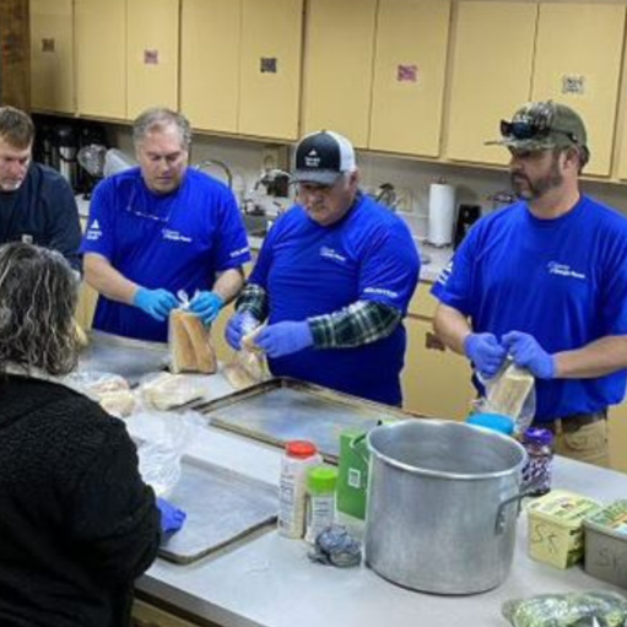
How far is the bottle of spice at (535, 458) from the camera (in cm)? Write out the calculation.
Edges: (537, 427), (537, 497)
Real size ≈ 14.2 cm
Size in the image = 497 - 427 = 70 px
Focal length ≈ 1160 px
Distance = focal length · real size / size in the image = 1160 · 14.2 / 70 = 235.3 cm
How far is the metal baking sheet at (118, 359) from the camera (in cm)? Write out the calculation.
Edges: (83, 351), (166, 367)
Real size ≈ 24.7 cm
Size in the image = √((166 - 83)² + (367 - 351)²) = 85 px
Distance = focal length · real size / size in the image = 1160 · 24.7 / 85 = 337.1 cm
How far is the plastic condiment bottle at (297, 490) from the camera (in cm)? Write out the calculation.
Edges: (306, 440), (285, 536)
Real size ≈ 18.5 cm
Size in the image = √((306 - 285)² + (536 - 440)²) = 98 px
Distance = focal length · real size / size in the image = 1160 · 18.5 / 98 = 219.0 cm
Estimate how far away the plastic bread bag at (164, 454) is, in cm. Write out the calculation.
Edges: (165, 411), (165, 497)
Real size ≈ 19.1 cm
Size in the image = 497 - 411 = 86 px
Distance = focal length · real size / size in the image = 1160 · 19.1 / 86 = 257.6 cm
